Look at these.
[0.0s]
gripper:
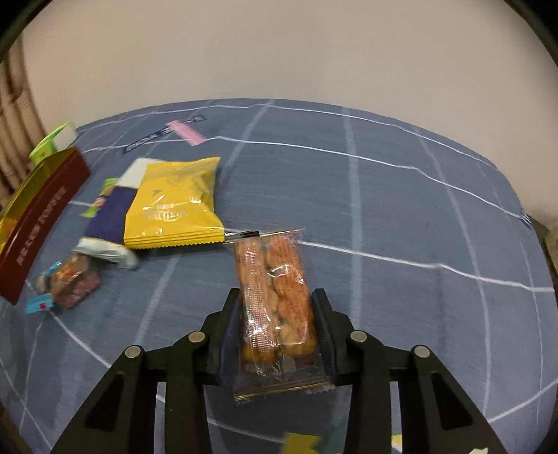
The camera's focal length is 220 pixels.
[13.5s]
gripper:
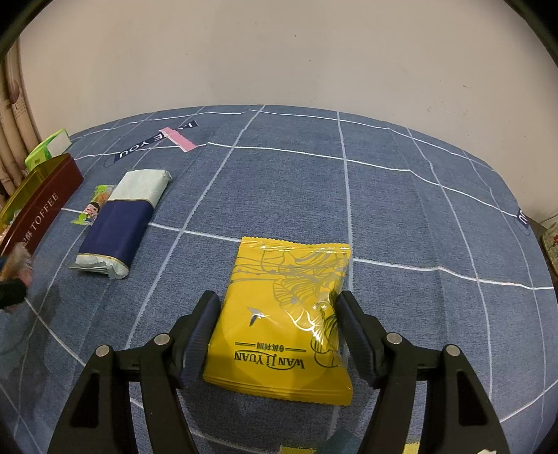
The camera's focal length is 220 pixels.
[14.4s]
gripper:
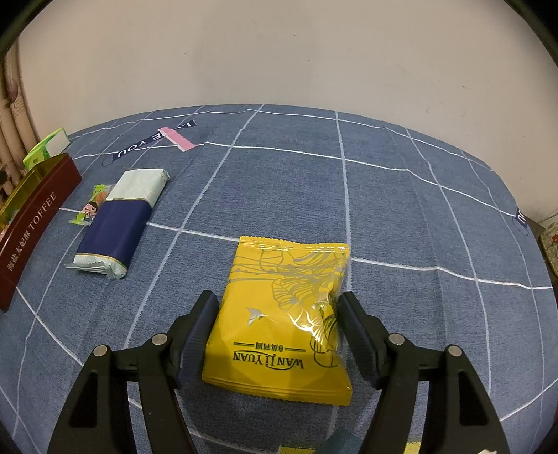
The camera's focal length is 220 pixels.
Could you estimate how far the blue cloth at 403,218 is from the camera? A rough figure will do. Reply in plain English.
The z-distance from the camera to the blue cloth at 403,218 is 166 millimetres.

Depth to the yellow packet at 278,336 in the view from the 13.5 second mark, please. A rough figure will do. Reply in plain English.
The image puts the yellow packet at 278,336 in the view from the 13.5 second mark at a depth of 92 millimetres.

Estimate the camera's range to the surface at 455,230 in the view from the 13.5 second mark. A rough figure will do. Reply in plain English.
The distance from the camera to the surface at 455,230 in the view from the 13.5 second mark is 159 millimetres.

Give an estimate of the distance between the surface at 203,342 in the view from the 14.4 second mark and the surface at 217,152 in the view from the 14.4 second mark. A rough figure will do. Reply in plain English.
The distance separating the surface at 203,342 in the view from the 14.4 second mark and the surface at 217,152 in the view from the 14.4 second mark is roughly 201 millimetres.

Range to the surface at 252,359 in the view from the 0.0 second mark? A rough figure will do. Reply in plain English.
Along the camera's viewing axis, the surface at 252,359 in the view from the 0.0 second mark is 85 millimetres out.

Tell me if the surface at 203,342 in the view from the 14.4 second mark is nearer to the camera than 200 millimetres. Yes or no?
Yes

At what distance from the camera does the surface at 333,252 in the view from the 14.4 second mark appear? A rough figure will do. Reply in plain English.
Along the camera's viewing axis, the surface at 333,252 in the view from the 14.4 second mark is 133 millimetres out.

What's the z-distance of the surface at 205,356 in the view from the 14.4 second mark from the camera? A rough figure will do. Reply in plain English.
Along the camera's viewing axis, the surface at 205,356 in the view from the 14.4 second mark is 86 millimetres out.

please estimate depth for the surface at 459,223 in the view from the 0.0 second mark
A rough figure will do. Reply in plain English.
Relative to the camera, the surface at 459,223 in the view from the 0.0 second mark sits at a depth of 166 millimetres.

